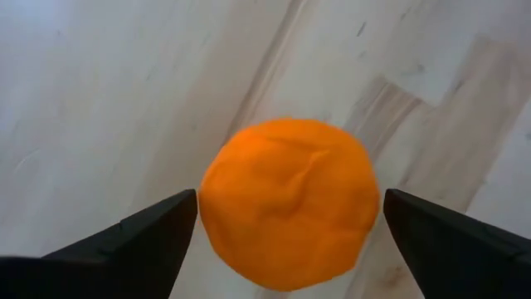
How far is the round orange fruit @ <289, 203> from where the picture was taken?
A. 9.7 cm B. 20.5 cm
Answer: A.
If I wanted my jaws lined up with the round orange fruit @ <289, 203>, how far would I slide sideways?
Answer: left: 0.2 cm
